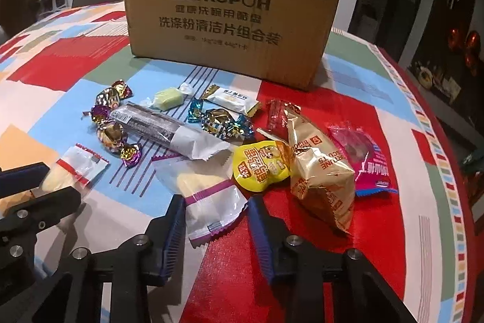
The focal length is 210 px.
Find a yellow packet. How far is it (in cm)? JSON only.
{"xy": [260, 168], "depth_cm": 13.0}
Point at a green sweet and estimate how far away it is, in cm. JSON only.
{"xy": [167, 98], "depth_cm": 18.1}
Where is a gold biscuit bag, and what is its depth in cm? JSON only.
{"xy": [320, 178], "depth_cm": 10.1}
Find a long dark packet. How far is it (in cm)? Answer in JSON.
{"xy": [152, 127], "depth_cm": 15.2}
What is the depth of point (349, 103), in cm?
21.7
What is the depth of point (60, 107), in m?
0.184
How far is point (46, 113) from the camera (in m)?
0.178
